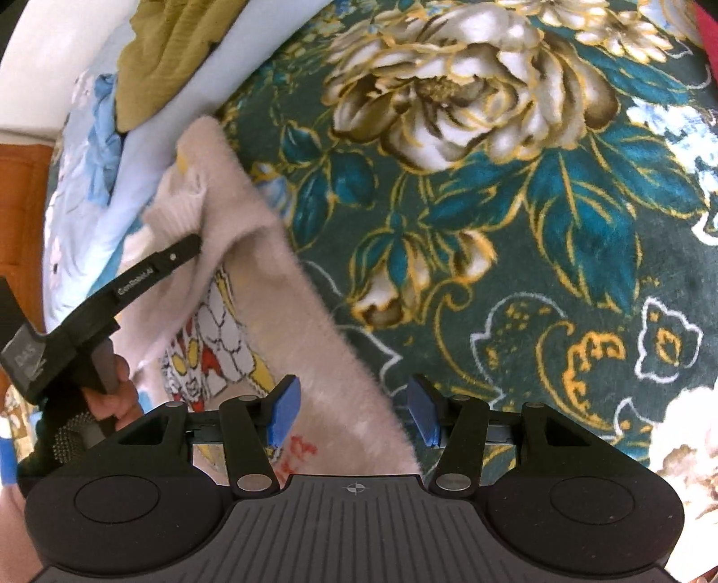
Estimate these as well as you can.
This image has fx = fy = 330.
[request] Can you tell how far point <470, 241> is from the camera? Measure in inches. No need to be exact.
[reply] ~8 inches
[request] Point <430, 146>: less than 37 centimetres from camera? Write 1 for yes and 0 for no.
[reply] 1
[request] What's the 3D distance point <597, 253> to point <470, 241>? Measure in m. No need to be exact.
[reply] ~0.08 metres
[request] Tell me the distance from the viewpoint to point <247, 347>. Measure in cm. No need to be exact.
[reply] ~27 centimetres
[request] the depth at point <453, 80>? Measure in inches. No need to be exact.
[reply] ~8 inches
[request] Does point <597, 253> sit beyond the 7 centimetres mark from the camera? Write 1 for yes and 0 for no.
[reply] 1
